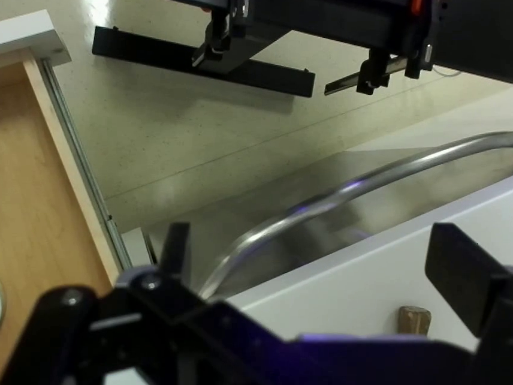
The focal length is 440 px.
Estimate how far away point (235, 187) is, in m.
1.279
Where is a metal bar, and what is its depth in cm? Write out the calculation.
Position in the image: (135, 48)
Opposite edges: (94, 39), (313, 84)
Size in the image = √((313 - 94)² + (84 - 39)²) = 224 px
Actual size ≈ 59.0 cm
Distance = focal length · actual size / size in the image = 440 · 59.0 / 224 = 115.9 cm
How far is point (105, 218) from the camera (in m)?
0.500
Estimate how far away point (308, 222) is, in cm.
59.8
